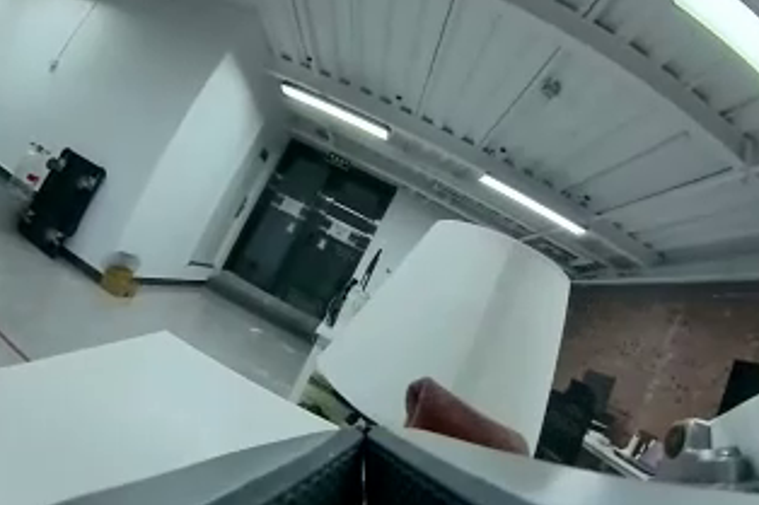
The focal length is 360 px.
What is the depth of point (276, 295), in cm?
431.1
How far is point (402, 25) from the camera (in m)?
2.39
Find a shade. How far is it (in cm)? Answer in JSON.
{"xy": [465, 329], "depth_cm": 24.0}
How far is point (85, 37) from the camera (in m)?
2.85
